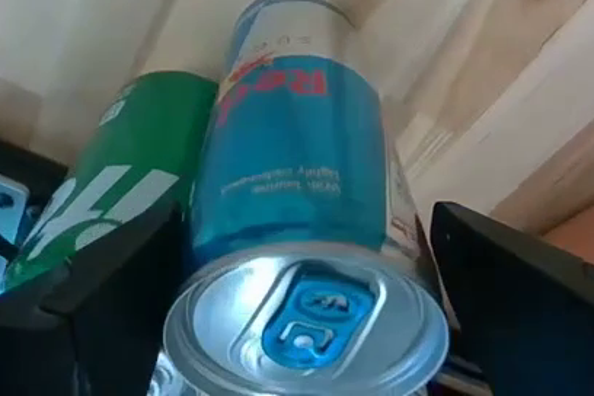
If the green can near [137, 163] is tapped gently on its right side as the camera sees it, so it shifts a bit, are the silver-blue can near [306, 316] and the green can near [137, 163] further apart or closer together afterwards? Further apart.
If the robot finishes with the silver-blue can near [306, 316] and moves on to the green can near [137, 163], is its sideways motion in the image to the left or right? Left.
